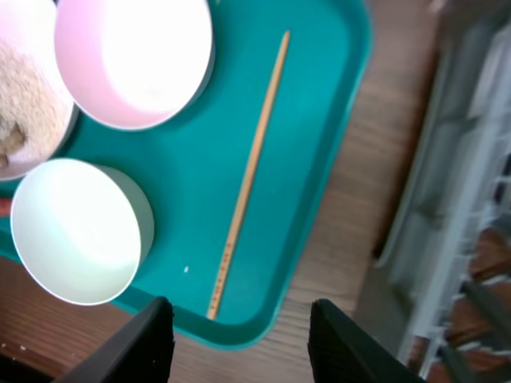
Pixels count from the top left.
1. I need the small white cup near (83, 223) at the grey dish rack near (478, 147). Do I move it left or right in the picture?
right
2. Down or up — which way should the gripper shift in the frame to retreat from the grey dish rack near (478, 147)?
down
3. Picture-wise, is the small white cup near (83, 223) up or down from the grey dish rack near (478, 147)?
down
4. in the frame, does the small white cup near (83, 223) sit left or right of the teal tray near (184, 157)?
left
